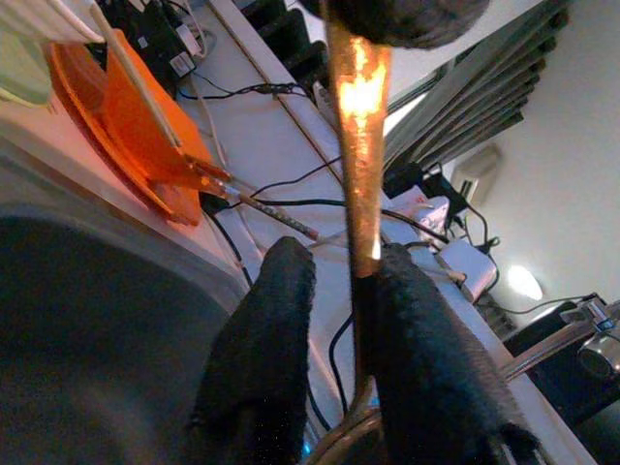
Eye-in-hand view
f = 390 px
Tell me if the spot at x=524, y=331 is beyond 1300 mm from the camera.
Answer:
no
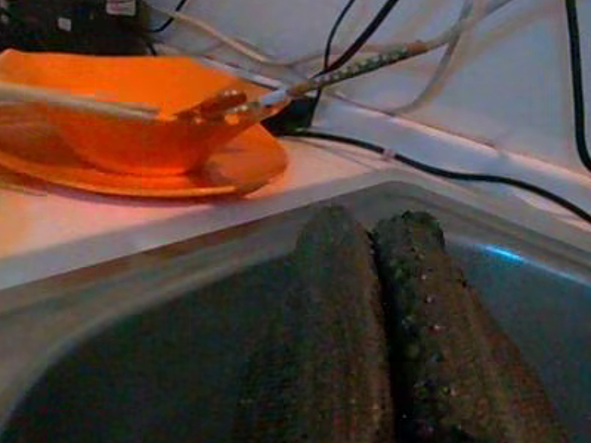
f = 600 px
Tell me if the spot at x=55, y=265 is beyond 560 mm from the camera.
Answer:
no
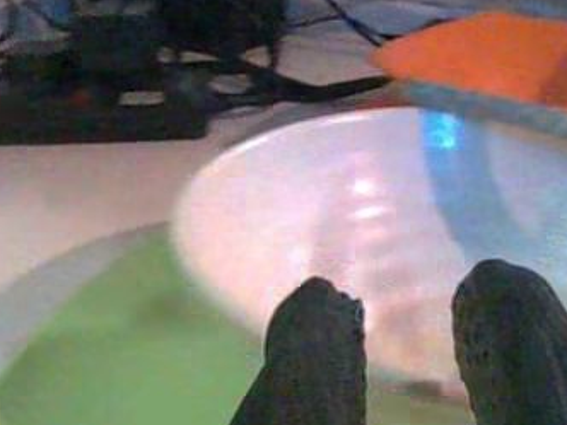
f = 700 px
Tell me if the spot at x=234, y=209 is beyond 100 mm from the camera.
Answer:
yes
